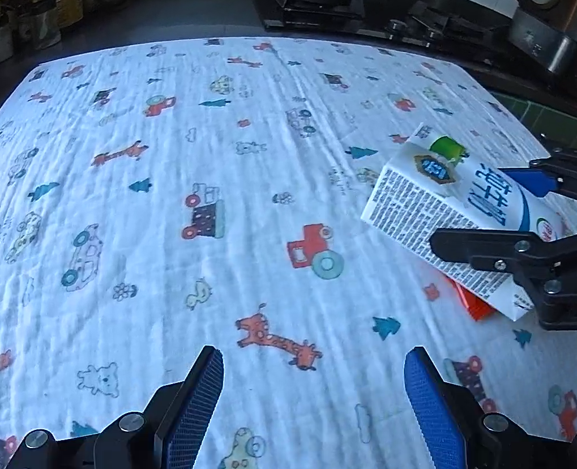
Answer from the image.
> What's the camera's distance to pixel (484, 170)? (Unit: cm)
Its depth is about 16.7 cm.
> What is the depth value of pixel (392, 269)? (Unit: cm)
The depth is 22.8 cm.
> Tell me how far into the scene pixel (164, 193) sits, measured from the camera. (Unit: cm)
Maybe 25.3 cm.
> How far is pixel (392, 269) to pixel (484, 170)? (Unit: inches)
They're about 3.7 in apart.
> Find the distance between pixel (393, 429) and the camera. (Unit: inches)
Its depth is about 6.2 in.
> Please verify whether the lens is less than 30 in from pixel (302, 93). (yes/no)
Yes.
